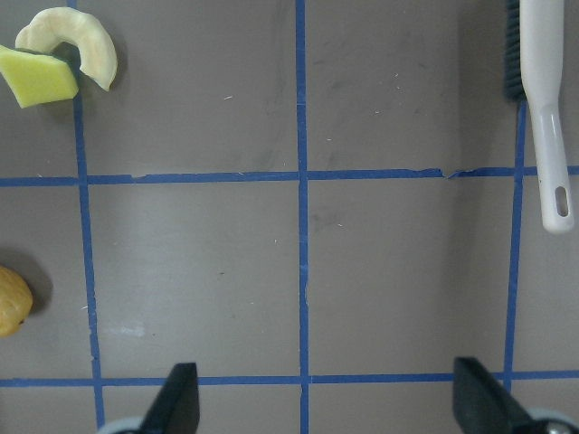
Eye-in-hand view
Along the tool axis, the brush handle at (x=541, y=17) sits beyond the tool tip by 25.0 centimetres.
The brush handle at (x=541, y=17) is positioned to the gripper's right.
